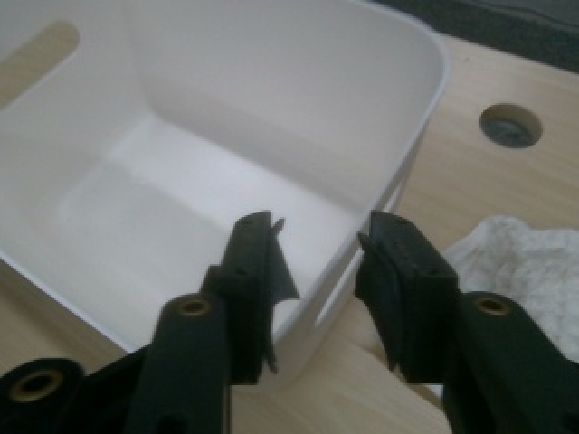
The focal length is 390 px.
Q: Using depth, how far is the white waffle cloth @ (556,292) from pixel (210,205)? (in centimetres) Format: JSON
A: {"value_cm": 23.0}
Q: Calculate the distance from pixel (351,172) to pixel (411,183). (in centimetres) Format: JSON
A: {"value_cm": 6.1}
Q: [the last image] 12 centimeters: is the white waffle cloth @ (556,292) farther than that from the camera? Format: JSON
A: {"value": true}
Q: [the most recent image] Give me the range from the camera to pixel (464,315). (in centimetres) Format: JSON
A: {"value_cm": 6.5}
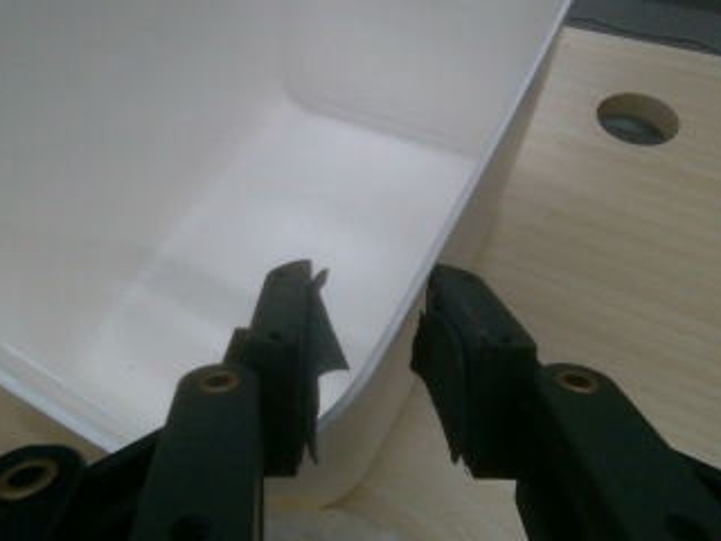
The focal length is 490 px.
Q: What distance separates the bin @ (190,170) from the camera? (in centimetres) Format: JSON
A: {"value_cm": 28.8}
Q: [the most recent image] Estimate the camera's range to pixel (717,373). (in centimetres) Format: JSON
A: {"value_cm": 23.9}
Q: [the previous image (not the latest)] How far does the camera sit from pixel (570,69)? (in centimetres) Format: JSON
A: {"value_cm": 119.4}
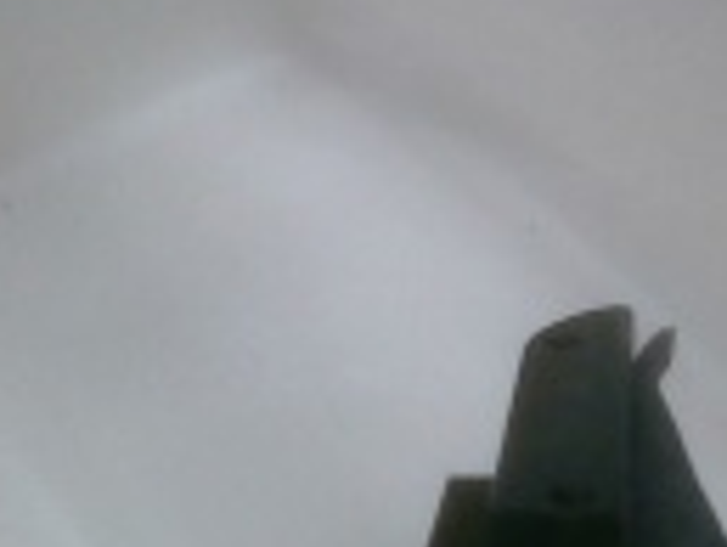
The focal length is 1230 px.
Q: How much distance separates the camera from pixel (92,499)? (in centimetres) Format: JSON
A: {"value_cm": 28.3}
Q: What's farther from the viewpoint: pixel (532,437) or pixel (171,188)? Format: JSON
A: {"value": "pixel (171,188)"}
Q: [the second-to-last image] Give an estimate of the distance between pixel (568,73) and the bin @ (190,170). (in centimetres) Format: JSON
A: {"value_cm": 26.6}
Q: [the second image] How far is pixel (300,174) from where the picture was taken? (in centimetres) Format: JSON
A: {"value_cm": 30.3}
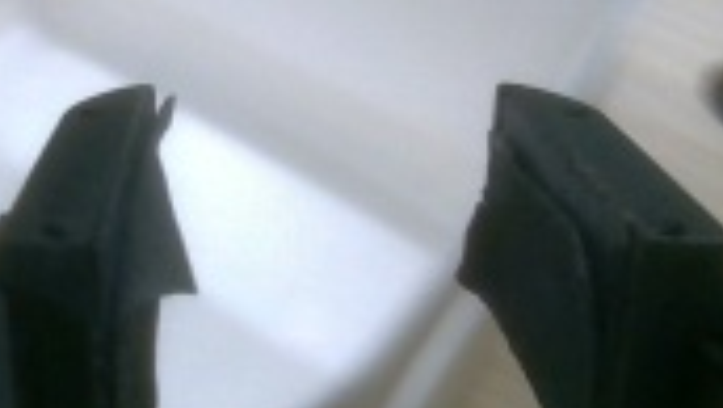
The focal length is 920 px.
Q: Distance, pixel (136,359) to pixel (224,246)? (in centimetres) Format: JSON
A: {"value_cm": 24.9}
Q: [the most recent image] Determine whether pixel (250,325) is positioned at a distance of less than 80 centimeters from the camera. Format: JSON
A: {"value": true}
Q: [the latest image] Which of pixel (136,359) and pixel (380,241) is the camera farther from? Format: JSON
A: {"value": "pixel (380,241)"}
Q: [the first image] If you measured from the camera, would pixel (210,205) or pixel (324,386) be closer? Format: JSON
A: {"value": "pixel (324,386)"}
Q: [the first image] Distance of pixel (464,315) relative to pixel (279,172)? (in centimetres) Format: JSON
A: {"value_cm": 24.4}
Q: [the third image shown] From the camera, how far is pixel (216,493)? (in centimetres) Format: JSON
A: {"value_cm": 27.9}
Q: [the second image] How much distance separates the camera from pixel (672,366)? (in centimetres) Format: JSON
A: {"value_cm": 24.1}
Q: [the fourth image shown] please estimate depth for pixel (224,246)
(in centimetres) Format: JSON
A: {"value_cm": 32.6}
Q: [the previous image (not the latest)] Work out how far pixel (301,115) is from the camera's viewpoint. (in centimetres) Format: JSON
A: {"value_cm": 35.2}
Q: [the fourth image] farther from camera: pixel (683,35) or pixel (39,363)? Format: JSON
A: {"value": "pixel (683,35)"}
